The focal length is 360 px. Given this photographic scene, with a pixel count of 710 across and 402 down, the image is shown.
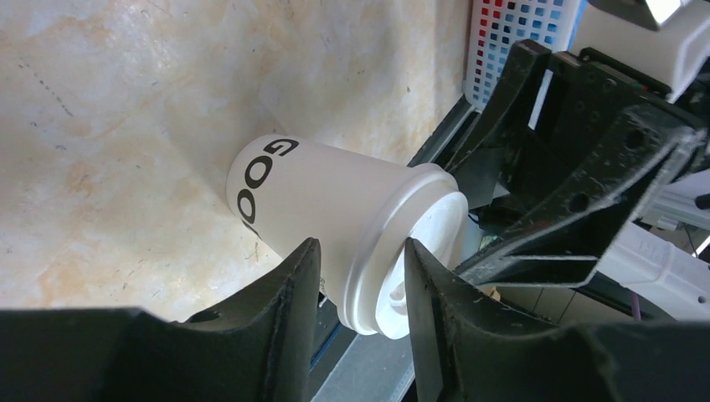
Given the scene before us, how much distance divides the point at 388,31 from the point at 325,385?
38.9 cm

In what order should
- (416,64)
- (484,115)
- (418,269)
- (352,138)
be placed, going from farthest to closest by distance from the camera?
(416,64) > (352,138) > (484,115) > (418,269)

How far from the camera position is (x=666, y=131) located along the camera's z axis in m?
0.13

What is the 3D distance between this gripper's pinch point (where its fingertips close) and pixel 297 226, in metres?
0.04

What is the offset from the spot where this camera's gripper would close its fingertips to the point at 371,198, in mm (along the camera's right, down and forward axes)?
(4, -21, 3)

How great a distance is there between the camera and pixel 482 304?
8.1cm

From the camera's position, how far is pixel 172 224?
0.19 metres

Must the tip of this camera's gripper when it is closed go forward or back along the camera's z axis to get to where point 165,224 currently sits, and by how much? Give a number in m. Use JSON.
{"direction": "forward", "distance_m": 0.041}

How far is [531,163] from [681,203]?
0.62 m

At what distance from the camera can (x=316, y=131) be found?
0.26m

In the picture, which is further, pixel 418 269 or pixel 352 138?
pixel 352 138

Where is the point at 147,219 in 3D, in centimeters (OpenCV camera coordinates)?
(-10.8, 0.9, 18.1)

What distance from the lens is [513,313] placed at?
0.248ft

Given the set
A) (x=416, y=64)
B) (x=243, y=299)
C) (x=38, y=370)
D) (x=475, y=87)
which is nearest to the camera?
(x=38, y=370)

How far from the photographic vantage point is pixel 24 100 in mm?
128

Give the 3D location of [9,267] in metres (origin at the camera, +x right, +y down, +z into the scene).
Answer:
(-0.140, 0.027, 0.143)

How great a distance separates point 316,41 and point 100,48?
120 mm

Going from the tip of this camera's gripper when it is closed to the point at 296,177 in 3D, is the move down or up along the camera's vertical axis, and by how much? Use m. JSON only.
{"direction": "up", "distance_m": 0.031}

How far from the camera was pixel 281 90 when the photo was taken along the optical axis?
21.8 cm

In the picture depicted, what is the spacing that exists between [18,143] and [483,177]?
221 mm

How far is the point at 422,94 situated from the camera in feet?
1.19

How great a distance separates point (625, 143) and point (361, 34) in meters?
0.18

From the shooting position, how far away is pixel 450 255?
190 millimetres

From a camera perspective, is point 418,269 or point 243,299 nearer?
point 243,299

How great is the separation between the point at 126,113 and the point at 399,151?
0.26 m

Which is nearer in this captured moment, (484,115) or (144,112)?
(144,112)

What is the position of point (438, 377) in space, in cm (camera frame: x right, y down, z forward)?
(1.6, 3.6, 7.3)
